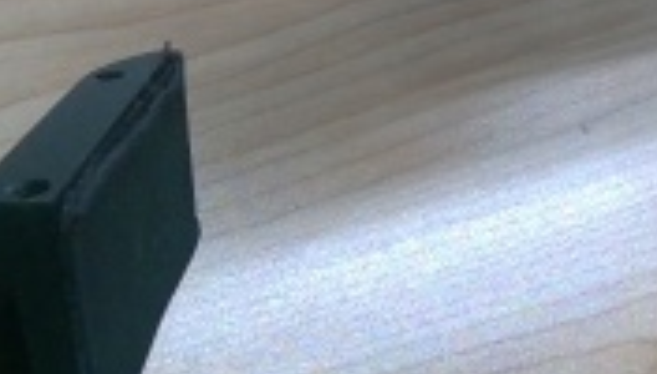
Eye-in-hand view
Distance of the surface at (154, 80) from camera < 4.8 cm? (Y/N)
N

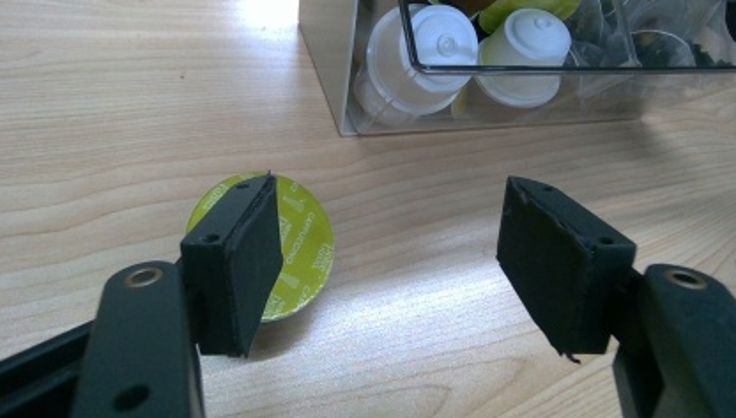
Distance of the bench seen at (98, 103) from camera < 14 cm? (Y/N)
N

